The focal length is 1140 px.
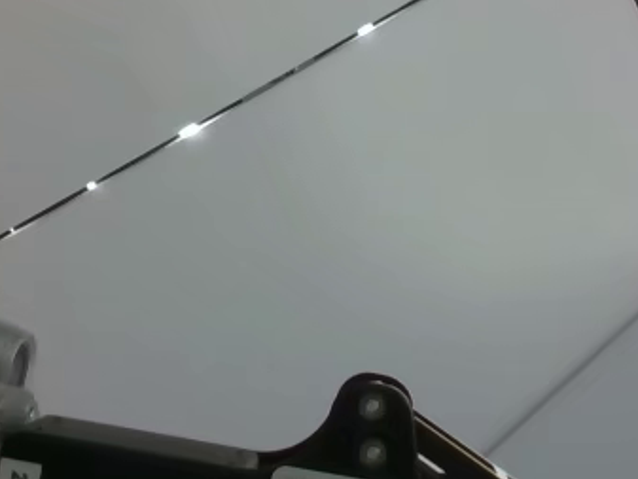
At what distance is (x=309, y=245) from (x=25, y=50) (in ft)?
0.839

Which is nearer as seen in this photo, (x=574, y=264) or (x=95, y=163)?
(x=95, y=163)

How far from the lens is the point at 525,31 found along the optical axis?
99.7 cm

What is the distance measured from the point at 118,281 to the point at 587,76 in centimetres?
47.4

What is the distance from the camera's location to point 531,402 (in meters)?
0.981

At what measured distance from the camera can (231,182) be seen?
863 millimetres

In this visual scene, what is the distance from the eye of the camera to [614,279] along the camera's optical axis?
1.031 m

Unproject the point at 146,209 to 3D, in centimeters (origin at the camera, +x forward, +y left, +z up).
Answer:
(83.0, 12.3, 2.2)

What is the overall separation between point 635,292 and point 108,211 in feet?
1.628

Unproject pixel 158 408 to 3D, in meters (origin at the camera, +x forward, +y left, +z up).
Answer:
(0.830, 0.114, -0.120)

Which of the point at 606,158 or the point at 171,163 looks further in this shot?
the point at 606,158

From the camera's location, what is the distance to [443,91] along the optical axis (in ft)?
3.135

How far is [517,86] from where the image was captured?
0.992 meters

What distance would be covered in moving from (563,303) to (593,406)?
0.097 m

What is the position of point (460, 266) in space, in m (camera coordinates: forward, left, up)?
(0.956, -0.119, -0.022)

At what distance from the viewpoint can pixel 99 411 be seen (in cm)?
81.0

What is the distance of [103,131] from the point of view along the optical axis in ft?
2.657

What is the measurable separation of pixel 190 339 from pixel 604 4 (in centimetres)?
50.0

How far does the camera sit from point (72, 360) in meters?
0.800

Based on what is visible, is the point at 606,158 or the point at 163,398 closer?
the point at 163,398
